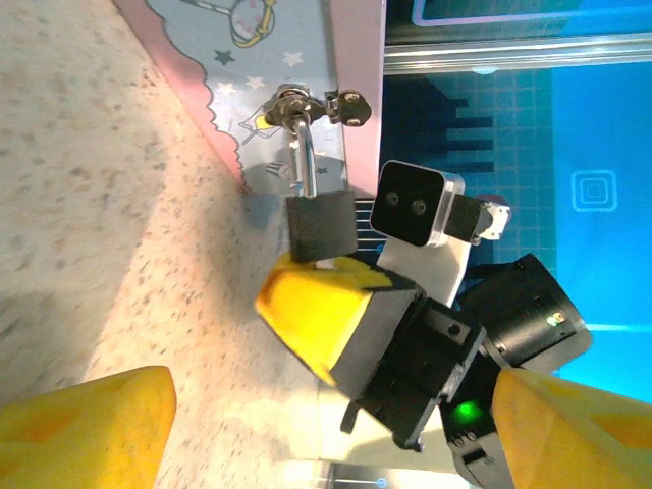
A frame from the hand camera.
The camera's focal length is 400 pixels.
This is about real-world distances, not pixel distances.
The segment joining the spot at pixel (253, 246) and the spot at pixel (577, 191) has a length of 0.710 m.
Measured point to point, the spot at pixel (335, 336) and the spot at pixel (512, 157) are 0.708 m apart.
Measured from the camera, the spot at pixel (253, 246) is 0.234 m away.
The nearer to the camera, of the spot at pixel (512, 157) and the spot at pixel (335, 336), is the spot at pixel (335, 336).
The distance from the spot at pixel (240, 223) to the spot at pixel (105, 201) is 0.107 m.
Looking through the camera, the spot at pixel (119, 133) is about 0.111 m away.
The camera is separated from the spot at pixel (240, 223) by 0.211 m.
